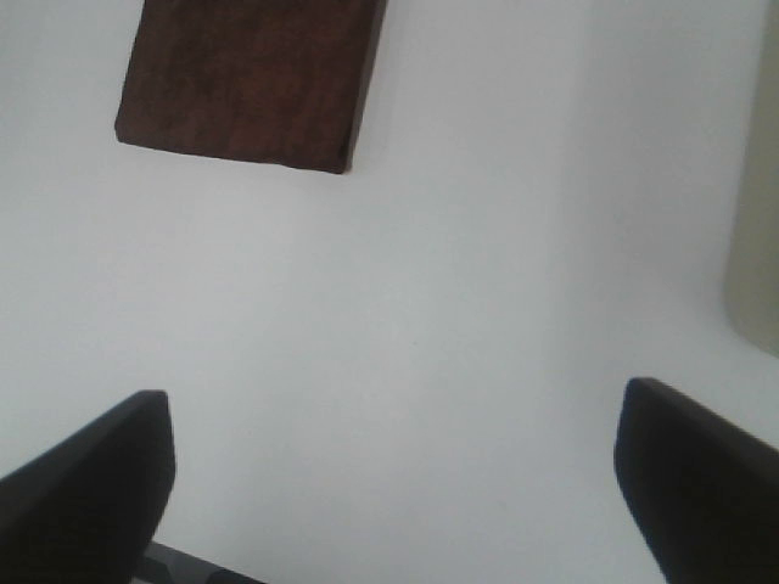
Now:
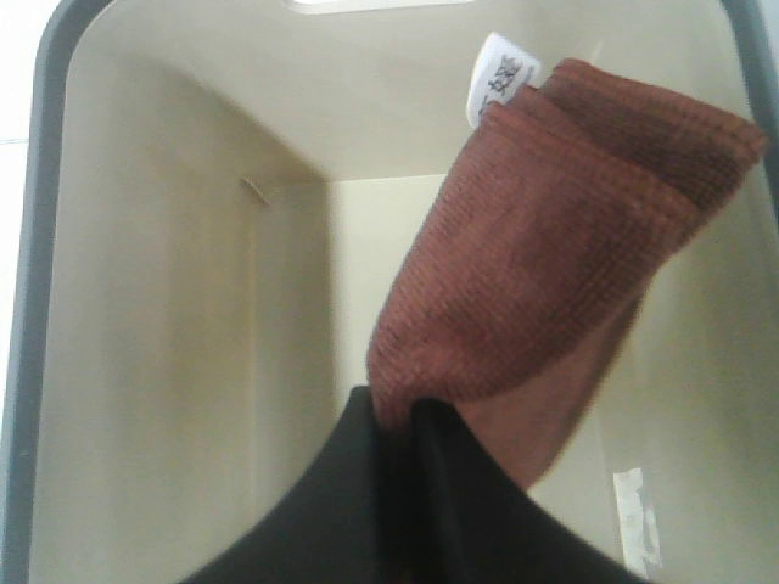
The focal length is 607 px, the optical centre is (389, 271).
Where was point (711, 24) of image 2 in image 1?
out of view
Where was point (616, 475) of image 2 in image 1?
out of view
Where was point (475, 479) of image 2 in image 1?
on the gripper
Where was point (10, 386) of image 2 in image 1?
out of view
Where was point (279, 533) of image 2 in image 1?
on the gripper
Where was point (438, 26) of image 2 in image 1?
out of view
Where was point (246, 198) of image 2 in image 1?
out of view
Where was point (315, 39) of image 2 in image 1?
out of view
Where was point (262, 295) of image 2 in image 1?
out of view
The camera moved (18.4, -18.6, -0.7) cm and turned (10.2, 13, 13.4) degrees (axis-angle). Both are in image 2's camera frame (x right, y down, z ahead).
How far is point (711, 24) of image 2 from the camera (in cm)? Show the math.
In image 1: out of view, so can't triangulate
Depth ≈ 23.6 cm
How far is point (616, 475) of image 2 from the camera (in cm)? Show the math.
In image 1: out of view, so can't triangulate
Depth ≈ 36.8 cm
